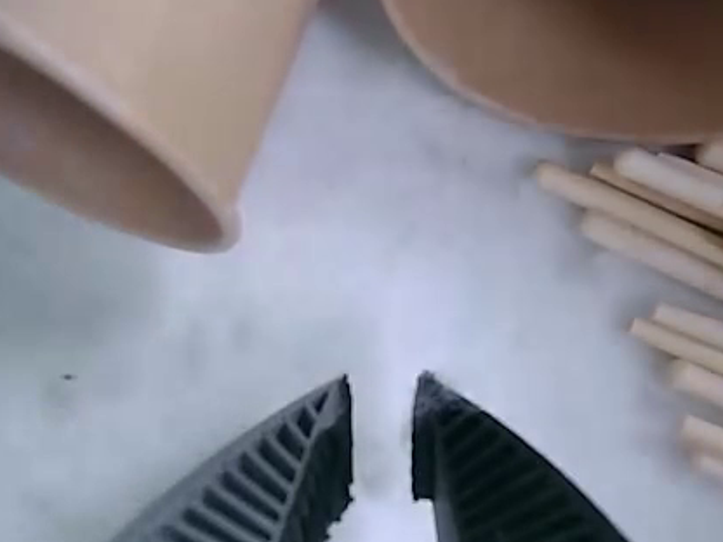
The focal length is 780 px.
Question: Which is nearer to the camera, would you say: point (124, 30) or point (381, 369)?
Answer: point (124, 30)

Question: Which is nearer to the camera, would you say: point (365, 264) or point (226, 209)?
Answer: point (226, 209)

Question: Taking depth into account, what's the distance between point (694, 466) and point (381, 369), in centimetres?
Answer: 5.7

Question: Is point (437, 59) less than 20 centimetres away from where the picture was taken?
Answer: yep

